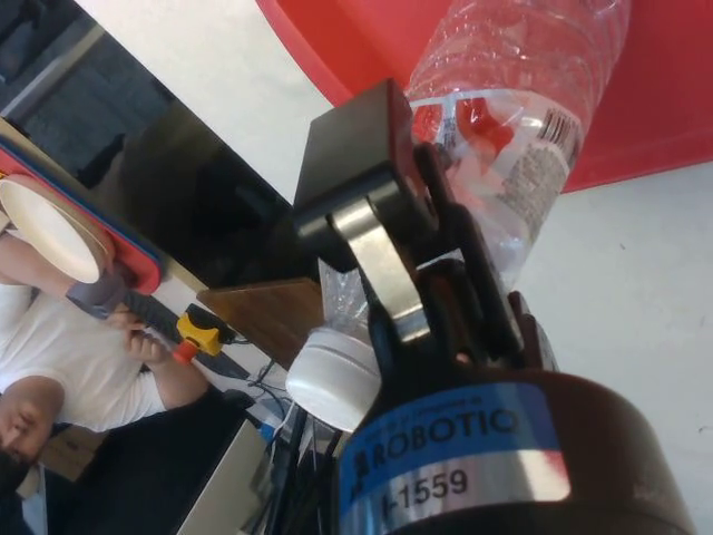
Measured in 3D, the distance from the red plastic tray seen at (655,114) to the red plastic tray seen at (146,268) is ninety-nine centimetres.
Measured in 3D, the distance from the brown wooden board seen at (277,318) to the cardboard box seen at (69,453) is two hundred thirty-five centimetres.
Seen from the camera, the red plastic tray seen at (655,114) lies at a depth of thirty-five centimetres.
